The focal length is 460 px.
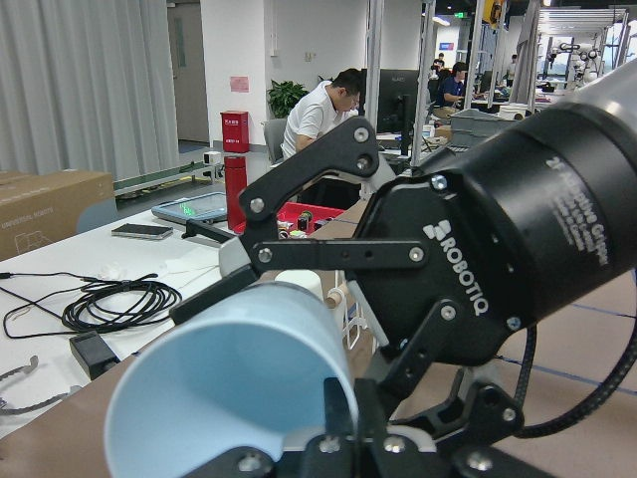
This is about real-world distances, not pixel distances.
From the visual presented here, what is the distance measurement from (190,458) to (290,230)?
1185mm

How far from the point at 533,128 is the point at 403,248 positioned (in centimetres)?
6.7

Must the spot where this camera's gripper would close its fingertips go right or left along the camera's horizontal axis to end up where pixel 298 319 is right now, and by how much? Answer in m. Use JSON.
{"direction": "left", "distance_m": 0.020}

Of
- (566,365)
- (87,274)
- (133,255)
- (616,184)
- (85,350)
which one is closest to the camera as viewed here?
(616,184)

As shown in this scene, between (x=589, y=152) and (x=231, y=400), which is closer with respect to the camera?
(x=589, y=152)

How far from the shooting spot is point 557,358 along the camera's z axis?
2.293 ft

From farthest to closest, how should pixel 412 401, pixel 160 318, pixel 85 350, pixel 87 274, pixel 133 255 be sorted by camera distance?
pixel 133 255 → pixel 87 274 → pixel 160 318 → pixel 85 350 → pixel 412 401

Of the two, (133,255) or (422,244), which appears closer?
(422,244)

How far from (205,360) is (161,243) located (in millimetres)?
1173

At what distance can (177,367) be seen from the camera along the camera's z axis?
0.586ft

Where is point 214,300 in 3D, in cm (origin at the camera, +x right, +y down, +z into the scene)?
(-4.0, 2.2, 17.3)

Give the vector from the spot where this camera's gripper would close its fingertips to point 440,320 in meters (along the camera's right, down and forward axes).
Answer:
(0.032, -0.028, 0.012)

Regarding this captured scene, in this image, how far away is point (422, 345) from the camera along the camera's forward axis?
17.2cm

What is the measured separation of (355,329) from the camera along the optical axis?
2.465 feet

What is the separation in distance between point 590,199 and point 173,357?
0.522 ft

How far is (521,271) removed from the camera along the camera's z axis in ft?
0.53

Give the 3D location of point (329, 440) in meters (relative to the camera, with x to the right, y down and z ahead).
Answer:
(0.002, 0.050, 0.115)

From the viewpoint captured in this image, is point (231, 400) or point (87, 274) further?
point (87, 274)

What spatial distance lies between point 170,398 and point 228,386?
0.03m

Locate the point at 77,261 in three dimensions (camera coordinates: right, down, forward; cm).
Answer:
(-62.2, 5.2, 117.7)

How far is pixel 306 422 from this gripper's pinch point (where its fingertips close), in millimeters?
47

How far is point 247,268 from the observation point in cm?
17.3

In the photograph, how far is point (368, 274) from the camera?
176 mm

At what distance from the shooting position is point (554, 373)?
663mm

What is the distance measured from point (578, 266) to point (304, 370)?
0.396ft

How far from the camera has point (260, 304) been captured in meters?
0.16

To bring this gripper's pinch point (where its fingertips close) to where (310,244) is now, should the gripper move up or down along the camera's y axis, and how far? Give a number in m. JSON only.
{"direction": "up", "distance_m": 0.056}
